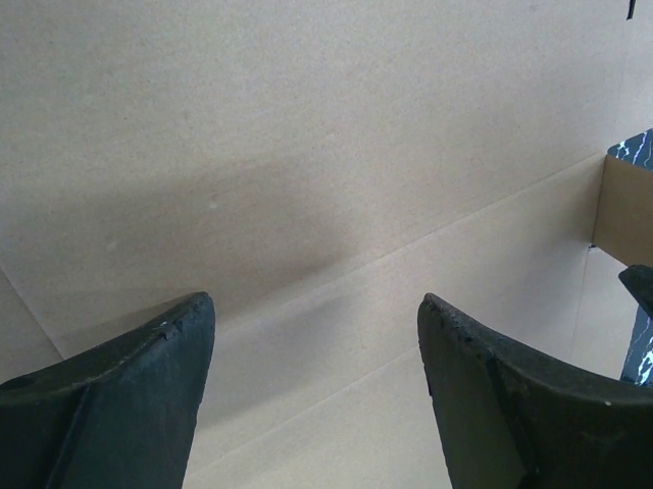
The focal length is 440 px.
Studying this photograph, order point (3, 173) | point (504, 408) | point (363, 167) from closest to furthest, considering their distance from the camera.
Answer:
point (504, 408)
point (3, 173)
point (363, 167)

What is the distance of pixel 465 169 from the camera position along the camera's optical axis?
0.605 feet

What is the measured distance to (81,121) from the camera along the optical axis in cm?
11.2

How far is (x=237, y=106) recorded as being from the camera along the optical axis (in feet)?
0.424

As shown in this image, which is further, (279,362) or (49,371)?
(279,362)

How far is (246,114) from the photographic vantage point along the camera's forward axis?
0.132 metres

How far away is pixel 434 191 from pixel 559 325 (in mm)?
161

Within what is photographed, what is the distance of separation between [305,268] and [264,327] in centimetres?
2.7

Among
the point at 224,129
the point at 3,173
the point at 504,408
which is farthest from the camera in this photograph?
the point at 224,129

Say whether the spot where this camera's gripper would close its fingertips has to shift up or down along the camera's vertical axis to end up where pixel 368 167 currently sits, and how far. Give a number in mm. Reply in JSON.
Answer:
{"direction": "up", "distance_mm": 47}

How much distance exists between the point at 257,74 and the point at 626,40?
0.179 metres

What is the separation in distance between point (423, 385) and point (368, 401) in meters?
0.036

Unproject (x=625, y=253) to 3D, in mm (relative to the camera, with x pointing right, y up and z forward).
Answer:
(162, -5, 238)

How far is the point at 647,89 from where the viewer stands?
0.224 metres

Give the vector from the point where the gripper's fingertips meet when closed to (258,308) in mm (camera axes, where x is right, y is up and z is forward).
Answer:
(-21, -4, 12)

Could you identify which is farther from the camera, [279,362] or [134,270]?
[279,362]

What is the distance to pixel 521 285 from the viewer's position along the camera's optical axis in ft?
0.785

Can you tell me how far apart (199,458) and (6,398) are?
13.7 cm

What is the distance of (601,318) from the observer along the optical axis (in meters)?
0.305

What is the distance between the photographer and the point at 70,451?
0.210 ft

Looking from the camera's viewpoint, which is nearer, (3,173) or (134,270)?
(3,173)

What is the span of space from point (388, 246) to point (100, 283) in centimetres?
10.6

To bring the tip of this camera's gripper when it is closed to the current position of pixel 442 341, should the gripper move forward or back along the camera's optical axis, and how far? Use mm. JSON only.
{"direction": "back", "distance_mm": 30}

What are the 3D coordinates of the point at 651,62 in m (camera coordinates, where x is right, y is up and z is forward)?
(0.160, 0.089, 0.217)

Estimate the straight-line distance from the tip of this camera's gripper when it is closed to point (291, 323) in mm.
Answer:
27

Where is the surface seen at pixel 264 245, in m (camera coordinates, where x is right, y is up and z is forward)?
(-0.021, 0.000, 0.152)

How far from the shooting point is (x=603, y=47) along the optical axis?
7.71 inches
